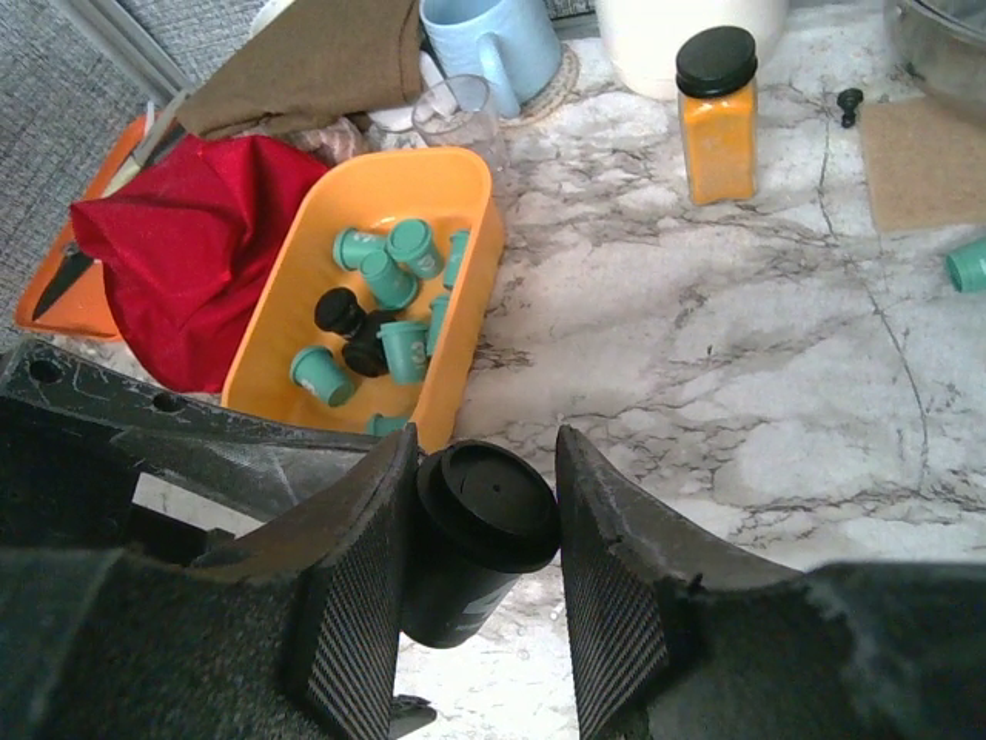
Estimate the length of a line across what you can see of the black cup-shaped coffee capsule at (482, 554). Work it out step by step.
Actual span ~ 4.5 cm
Edges: (475, 632), (494, 445)
Apparent span = sqrt((494 - 475)**2 + (632 - 445)**2) = 188 px
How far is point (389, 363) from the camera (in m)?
0.420
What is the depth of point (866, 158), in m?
0.382
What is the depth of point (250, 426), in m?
0.187
